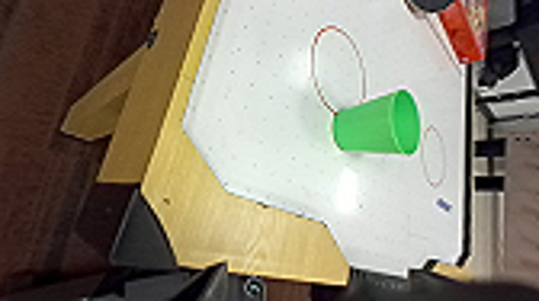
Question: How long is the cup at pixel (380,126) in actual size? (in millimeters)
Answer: 103 mm.

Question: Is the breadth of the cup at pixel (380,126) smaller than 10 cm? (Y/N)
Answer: Y.

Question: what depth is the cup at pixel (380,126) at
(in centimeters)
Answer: 31.4 cm.

